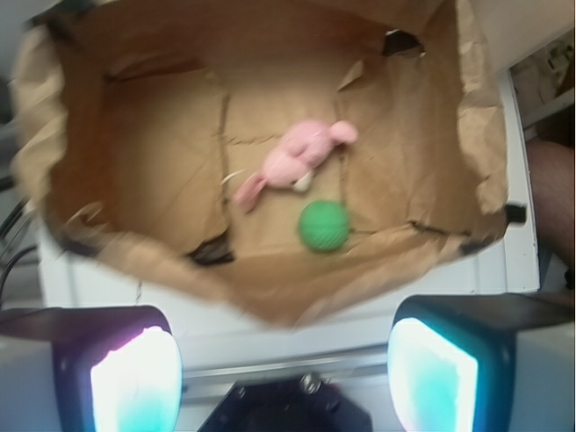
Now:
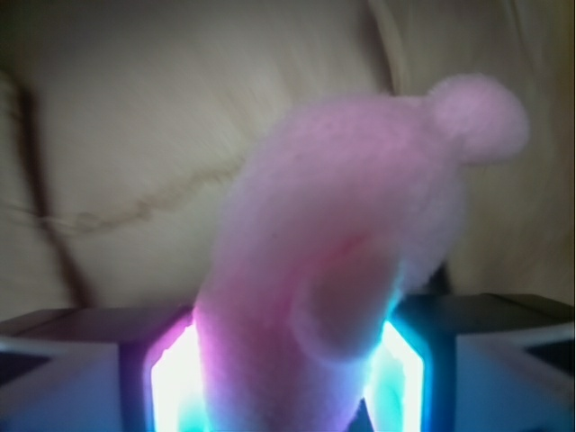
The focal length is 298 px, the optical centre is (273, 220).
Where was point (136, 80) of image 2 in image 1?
[262, 100]
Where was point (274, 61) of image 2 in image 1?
[309, 107]
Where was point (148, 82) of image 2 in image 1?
[266, 102]
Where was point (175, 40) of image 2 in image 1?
[279, 90]
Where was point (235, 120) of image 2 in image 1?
[291, 123]
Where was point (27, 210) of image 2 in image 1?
[214, 131]
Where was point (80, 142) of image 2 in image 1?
[238, 115]
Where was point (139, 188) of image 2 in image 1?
[253, 135]
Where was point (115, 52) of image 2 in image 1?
[258, 88]
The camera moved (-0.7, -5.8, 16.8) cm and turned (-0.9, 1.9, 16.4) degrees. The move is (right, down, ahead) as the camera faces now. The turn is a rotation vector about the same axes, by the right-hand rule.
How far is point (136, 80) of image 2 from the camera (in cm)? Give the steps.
Match in image 1: (262, 100)
Lens distortion: small
Without the rotation = (262, 100) rotated by (0.9, -1.9, -16.4) degrees = (218, 104)
Parallax in x = 218 - 136 = 82 px
Pixels from centre = 218 - 273 = -55 px
Depth = (focal length * move right - pixels from centre * move ahead) / parallax = (298 * (-0.7) - (-55) * 16.8) / 82 = (-208.6 - (-924)) / 82 = 715.4 / 82 = 8.7 cm
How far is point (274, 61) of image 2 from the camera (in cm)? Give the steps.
Match in image 1: (309, 107)
Lens distortion: small
Without the rotation = (309, 107) rotated by (0.9, -1.9, -16.4) degrees = (265, 98)
Parallax in y = 98 - 61 = 37 px
Pixels from centre = 98 - 220 = -122 px
Depth = (focal length * move down - pixels from centre * move ahead) / parallax = (298 * (-5.8) - (-122) * 16.8) / 37 = (-1728.4 - (-2049.6)) / 37 = 321.2 / 37 = 8.7 cm
